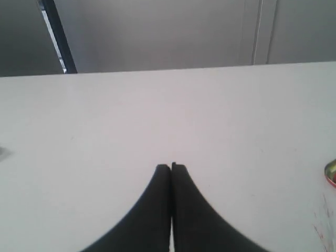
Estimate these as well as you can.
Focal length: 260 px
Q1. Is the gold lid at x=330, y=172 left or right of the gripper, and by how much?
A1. Right: 24.8 cm.

